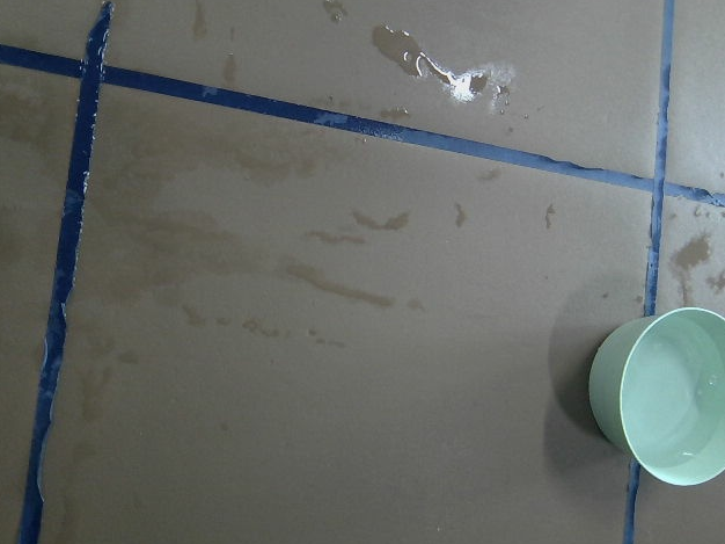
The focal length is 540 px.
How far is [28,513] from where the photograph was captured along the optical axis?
285 mm

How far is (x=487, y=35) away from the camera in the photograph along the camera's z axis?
372 millimetres

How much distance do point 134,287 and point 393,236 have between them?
0.518 ft

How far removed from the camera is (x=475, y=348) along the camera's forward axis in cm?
36.4

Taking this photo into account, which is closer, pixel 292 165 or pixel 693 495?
pixel 292 165

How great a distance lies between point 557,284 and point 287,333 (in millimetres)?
195

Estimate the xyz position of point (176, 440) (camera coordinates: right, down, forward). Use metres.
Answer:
(-0.106, 0.096, 0.308)

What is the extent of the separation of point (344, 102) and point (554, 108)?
6.13 inches

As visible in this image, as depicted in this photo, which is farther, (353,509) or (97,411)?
(353,509)

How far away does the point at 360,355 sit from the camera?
341mm

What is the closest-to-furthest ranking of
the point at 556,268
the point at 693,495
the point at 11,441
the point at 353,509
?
the point at 11,441, the point at 353,509, the point at 556,268, the point at 693,495

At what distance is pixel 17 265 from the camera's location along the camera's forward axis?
0.287 m

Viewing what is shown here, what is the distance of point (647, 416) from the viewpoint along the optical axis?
39.2cm

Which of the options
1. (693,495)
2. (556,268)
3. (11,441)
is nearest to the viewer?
(11,441)

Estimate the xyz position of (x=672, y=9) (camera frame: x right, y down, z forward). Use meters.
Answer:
(0.243, -0.205, 0.421)

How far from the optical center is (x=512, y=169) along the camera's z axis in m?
0.376

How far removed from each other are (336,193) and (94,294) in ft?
0.495

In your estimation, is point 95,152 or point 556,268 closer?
point 95,152

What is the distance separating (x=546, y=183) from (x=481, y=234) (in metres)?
0.064

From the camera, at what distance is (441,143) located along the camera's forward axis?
36.0 cm

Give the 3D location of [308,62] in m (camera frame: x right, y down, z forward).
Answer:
(-0.033, -0.130, 0.335)

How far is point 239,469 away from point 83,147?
0.664ft

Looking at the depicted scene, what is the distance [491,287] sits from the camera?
36.9 cm
